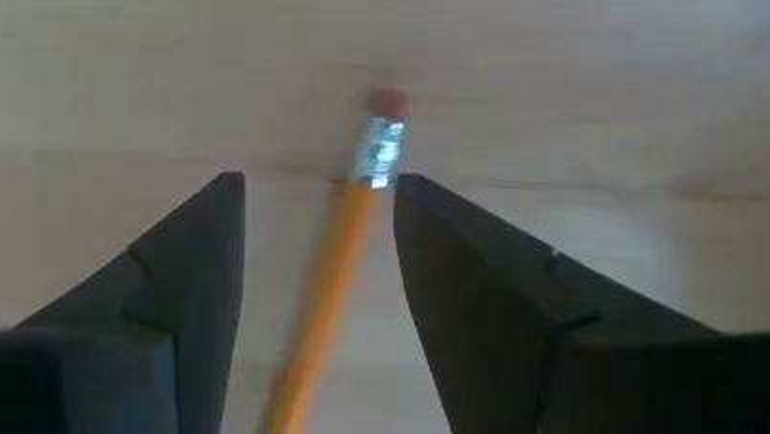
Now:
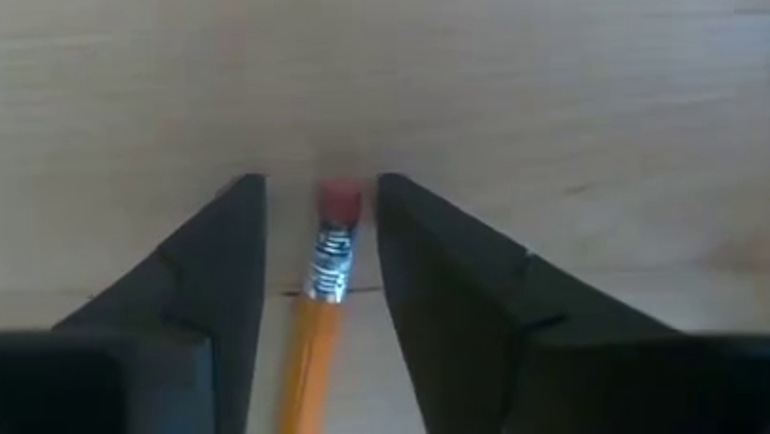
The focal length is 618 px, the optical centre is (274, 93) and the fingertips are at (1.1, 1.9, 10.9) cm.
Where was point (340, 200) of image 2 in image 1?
[393, 98]
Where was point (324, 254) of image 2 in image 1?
[373, 142]
